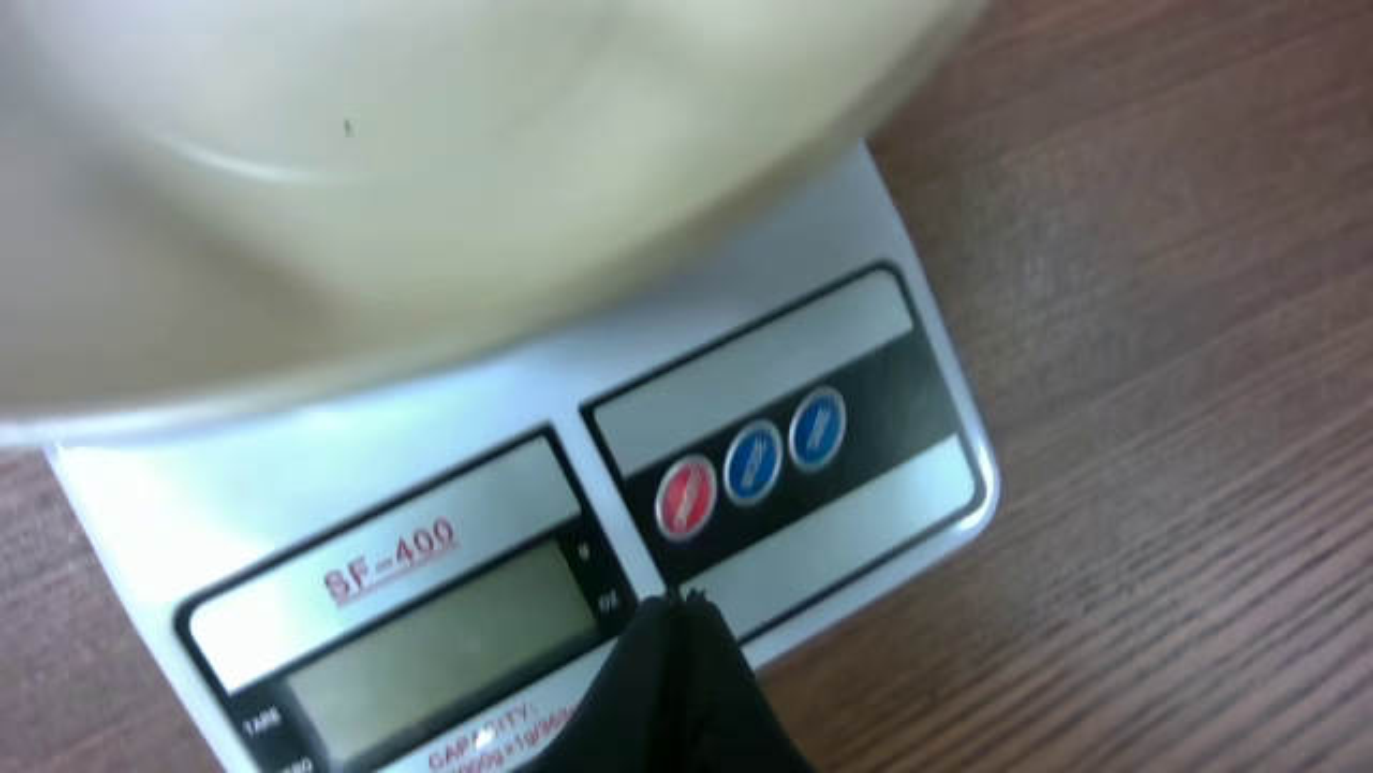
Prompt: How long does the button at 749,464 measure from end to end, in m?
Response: 0.016

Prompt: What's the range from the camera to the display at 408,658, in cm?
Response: 12.0

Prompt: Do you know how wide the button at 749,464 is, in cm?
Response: 1.1

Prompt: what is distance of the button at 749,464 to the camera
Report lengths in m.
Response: 0.133

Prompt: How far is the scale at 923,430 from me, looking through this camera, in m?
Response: 0.140

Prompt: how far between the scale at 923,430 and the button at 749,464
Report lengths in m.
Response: 0.037

